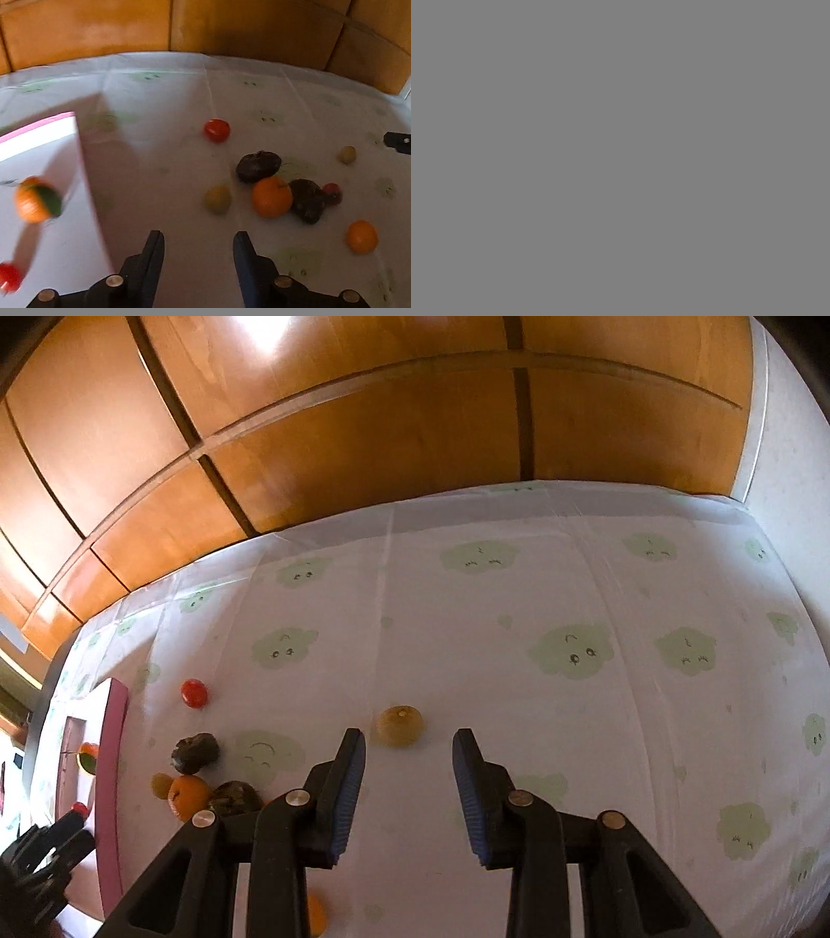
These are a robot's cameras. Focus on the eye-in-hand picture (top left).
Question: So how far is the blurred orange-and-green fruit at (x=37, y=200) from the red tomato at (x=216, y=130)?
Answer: That's roughly 19.6 centimeters.

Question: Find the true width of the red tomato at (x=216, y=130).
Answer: It's about 3.1 centimeters across.

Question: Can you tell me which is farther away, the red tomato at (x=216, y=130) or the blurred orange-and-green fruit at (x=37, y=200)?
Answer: I'd go with the red tomato.

